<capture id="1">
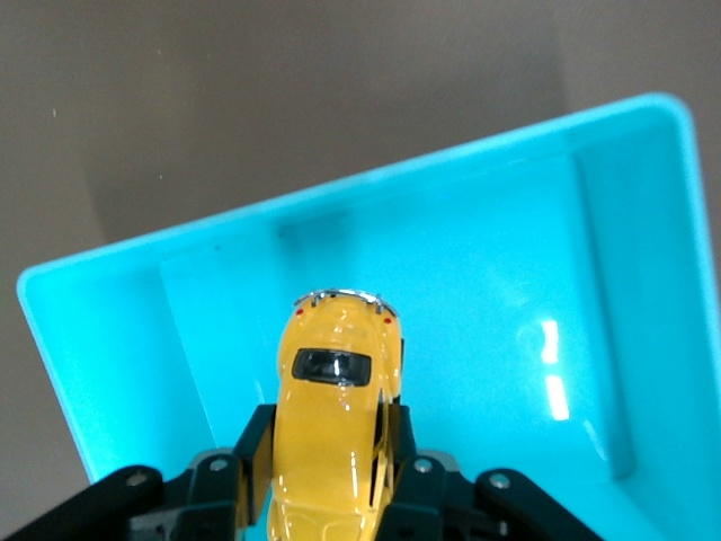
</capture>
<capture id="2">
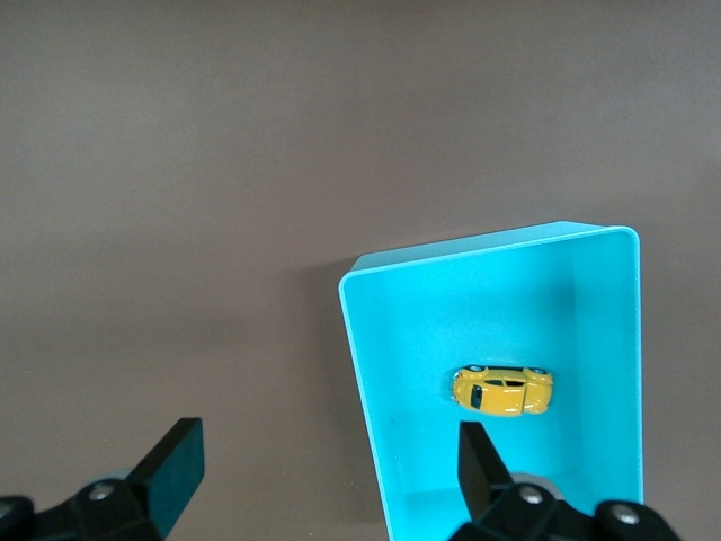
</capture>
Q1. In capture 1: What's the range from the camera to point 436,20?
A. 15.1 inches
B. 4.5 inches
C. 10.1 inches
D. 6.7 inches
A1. C

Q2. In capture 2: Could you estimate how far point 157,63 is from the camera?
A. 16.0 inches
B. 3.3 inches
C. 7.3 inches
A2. A

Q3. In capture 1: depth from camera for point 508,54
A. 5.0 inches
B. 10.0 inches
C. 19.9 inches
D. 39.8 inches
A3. B

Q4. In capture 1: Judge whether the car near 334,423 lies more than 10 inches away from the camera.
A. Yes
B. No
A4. B

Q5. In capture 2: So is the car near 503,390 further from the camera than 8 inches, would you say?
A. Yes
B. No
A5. A

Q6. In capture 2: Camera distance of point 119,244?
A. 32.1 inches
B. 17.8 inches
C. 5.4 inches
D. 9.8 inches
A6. B

